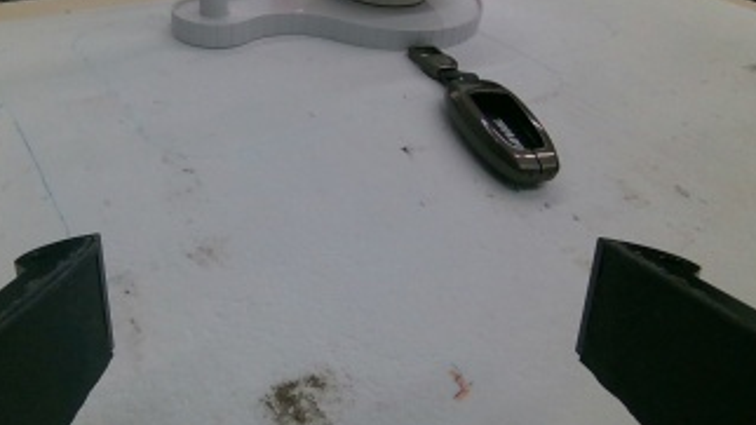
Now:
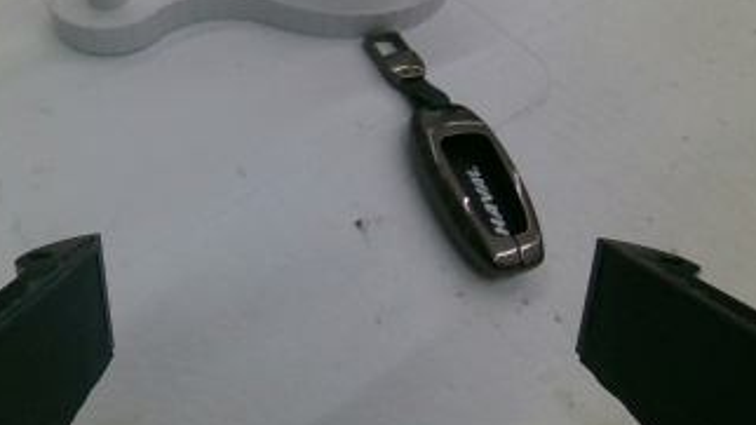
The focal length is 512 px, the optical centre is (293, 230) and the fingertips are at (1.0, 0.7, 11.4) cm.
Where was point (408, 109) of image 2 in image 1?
[443, 90]
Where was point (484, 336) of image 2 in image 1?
[512, 222]
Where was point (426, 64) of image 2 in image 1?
[458, 63]
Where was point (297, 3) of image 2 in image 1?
[356, 21]
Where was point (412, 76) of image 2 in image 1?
[447, 67]
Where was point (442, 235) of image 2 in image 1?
[473, 159]
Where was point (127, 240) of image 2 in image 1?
[224, 144]
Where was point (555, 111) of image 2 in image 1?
[567, 100]
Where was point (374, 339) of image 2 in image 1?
[418, 214]
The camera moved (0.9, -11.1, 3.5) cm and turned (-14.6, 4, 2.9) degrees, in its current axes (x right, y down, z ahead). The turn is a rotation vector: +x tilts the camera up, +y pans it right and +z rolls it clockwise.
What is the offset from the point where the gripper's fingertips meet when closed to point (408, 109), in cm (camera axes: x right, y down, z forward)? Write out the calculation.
Match in image 1: (443, 90)
Lens distortion: small
Without the rotation = (443, 90) rotated by (14.6, -4, -2.9) degrees = (408, -68)
Shift in y = -68 − 109 = -177 px
Pixels from centre = -68 − 230 = -298 px
Depth = (focal length × move down − pixels from centre × move ahead) ÷ shift = (512 × (-11.1) − (-298) × 3.5) ÷ (-177) = (-5683.2 − (-1043)) ÷ (-177) = -4640.2 ÷ (-177) = 26.2 cm
Right of the camera = (x − centre x) × depth ÷ focal length = (408 − 293) × 26.2 ÷ 512 = 5.9 cm
Down from the camera = (y − centre y) × depth ÷ focal length = (109 − 230) × 26.2 ÷ 512 = -6.2 cm
Offset = (right, down, depth) − fingertips = (5.9, -6.2, 26.2) − (1.0, 0.7, 11.4) = (4.9, -6.9, 14.8) cm
Would closing now pinch that exact spot? no
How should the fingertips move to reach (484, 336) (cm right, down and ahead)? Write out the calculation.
Match in image 1: (512, 222)
Lens distortion: small
Without the rotation = (512, 222) rotated by (14.6, -4, -2.9) degrees = (474, 80)
Shift in y = 80 − 336 = -256 px
Pixels from centre = 80 − 230 = -150 px
Depth = (focal length × move down − pixels from centre × move ahead) ÷ shift = (512 × (-11.1) − (-150) × 3.5) ÷ (-256) = (-5683.2 − (-525)) ÷ (-256) = -5158.2 ÷ (-256) = 20.1 cm
Right of the camera = (x − centre x) × depth ÷ focal length = (484 − 293) × 20.1 ÷ 512 = 7.5 cm
Down from the camera = (y − centre y) × depth ÷ focal length = (336 − 230) × 20.1 ÷ 512 = 4.2 cm
Offset = (right, down, depth) − fingertips = (7.5, 4.2, 20.1) − (1.0, 0.7, 11.4) = (6.5, 3.5, 8.7) cm
Would closing now pinch that exact spot? no
